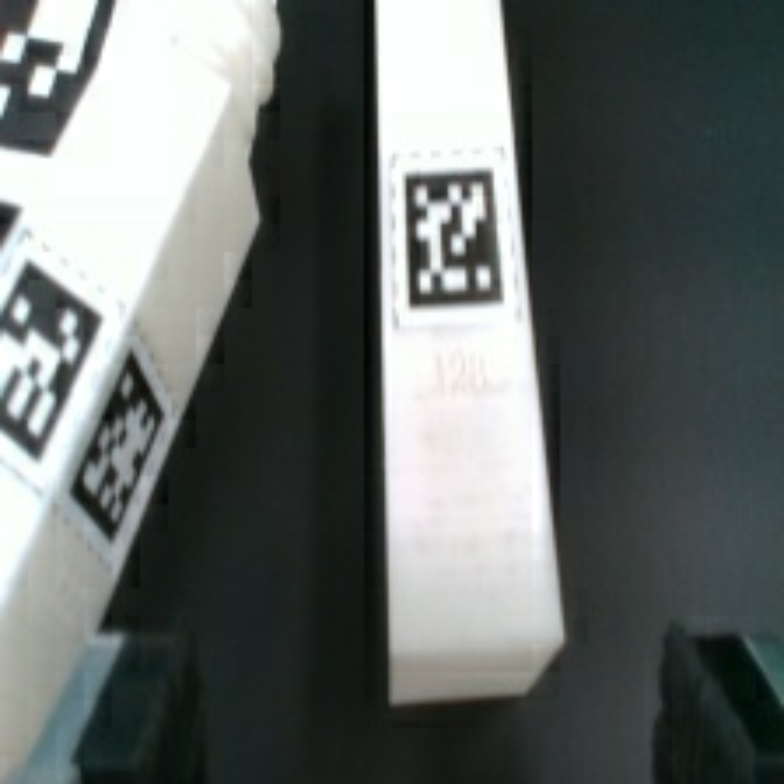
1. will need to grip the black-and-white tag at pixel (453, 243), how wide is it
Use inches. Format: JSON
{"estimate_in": 1.0}
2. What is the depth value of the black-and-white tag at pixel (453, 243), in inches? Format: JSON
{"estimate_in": 4.6}
